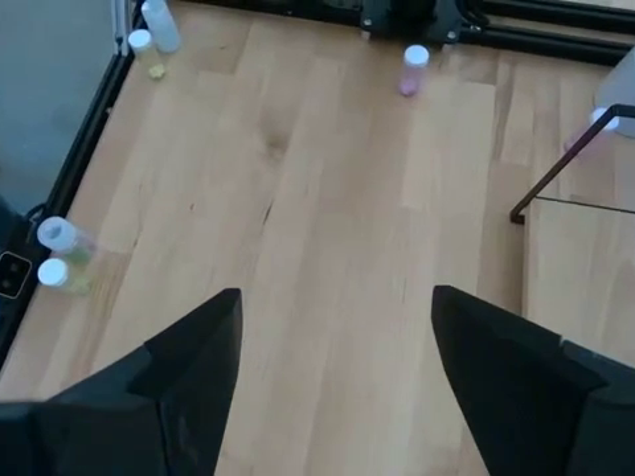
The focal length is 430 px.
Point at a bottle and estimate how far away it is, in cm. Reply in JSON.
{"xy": [139, 39], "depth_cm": 51.6}
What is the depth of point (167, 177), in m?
0.52
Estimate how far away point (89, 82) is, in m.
1.63
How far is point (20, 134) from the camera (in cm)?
156.7
